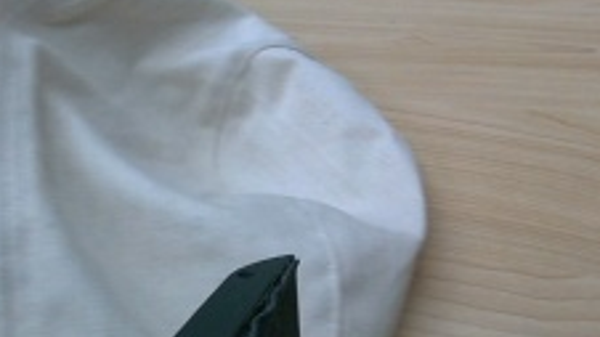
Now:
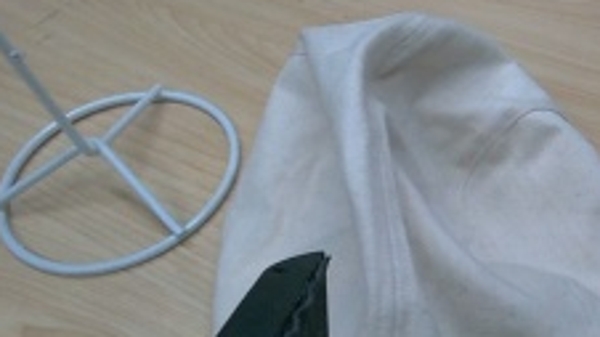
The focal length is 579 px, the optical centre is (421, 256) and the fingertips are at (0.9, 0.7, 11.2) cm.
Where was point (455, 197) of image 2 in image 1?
[204, 157]
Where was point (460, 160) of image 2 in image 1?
[203, 118]
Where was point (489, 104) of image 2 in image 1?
[216, 51]
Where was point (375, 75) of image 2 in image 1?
[40, 18]
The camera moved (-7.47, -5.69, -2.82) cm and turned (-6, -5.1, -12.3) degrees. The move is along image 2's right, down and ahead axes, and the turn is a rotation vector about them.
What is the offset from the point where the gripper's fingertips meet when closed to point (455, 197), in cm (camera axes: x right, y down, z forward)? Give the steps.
In image 1: (204, 157)
Lens distortion: small
With the camera's turn undone = (204, 157) rotated by (6, 5.1, 12.3) degrees = (288, 58)
Disparity in x = 288 − 455 = -167 px
Pixels from centre = 288 − 421 = -133 px
Depth = (focal length × move right − pixels from centre × move ahead) / disparity = (579 × (-7.47) − (-133) × (-2.82)) / (-167) = (-4325.13 − 375.06) / (-167) = -4700.19 / (-167) = 28.1 cm
Right of the camera = (x − centre x) × depth / focal length = (455 − 421) × 28.1 / 579 = 1.7 cm
Down from the camera = (y − centre y) × depth / focal length = (197 − 256) × 28.1 / 579 = -2.9 cm
From the fingertips = (right, down, depth) − fingertips = (1.7, -2.9, 28.1) − (0.9, 0.7, 11.2) = (0.8, -3.6, 16.9) cm
Between the fingers? no
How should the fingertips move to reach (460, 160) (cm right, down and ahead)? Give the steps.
In image 1: (203, 118)
Lens distortion: small
With the camera's turn undone = (203, 118) rotated by (6, 5.1, 12.3) degrees = (294, 18)
Disparity in x = 294 − 460 = -166 px
Pixels from centre = 294 − 421 = -127 px
Depth = (focal length × move right − pixels from centre × move ahead) / disparity = (579 × (-7.47) − (-127) × (-2.82)) / (-166) = (-4325.13 − 358.14) / (-166) = -4683.27 / (-166) = 28.2 cm
Right of the camera = (x − centre x) × depth / focal length = (460 − 421) × 28.2 / 579 = 1.9 cm
Down from the camera = (y − centre y) × depth / focal length = (160 − 256) × 28.2 / 579 = -4.7 cm
From the fingertips = (right, down, depth) − fingertips = (1.9, -4.7, 28.2) − (0.9, 0.7, 11.2) = (1.0, -5.4, 17.0) cm
Between the fingers? no
